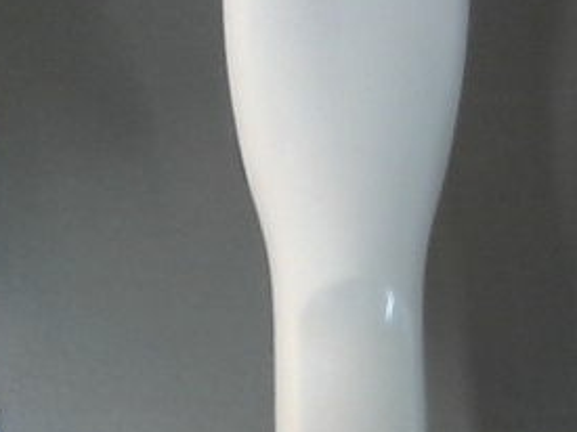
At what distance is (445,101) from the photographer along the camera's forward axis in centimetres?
15.5

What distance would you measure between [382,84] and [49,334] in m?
0.129

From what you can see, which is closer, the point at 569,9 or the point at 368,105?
the point at 368,105

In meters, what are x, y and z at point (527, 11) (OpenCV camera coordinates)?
(0.056, -0.047, 0.234)

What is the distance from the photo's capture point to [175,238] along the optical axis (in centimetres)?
23.9

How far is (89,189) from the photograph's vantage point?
239 mm

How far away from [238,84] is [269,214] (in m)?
0.021

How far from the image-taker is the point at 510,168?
0.777 feet

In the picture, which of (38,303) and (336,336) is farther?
(38,303)

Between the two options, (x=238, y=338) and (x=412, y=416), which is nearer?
(x=412, y=416)

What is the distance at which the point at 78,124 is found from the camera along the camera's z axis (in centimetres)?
23.8

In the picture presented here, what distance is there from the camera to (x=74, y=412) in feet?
0.796

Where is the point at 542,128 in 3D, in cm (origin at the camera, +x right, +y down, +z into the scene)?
(6.0, -2.0, 23.6)

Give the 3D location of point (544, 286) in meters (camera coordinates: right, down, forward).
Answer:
(0.063, 0.017, 0.239)

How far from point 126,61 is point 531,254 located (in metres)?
0.108

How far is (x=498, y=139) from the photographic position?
237 millimetres

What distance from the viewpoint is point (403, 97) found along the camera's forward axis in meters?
0.149

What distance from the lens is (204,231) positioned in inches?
9.40

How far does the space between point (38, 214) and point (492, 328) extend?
4.52 inches

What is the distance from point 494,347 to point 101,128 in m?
0.110

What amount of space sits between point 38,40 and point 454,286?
11.6 centimetres
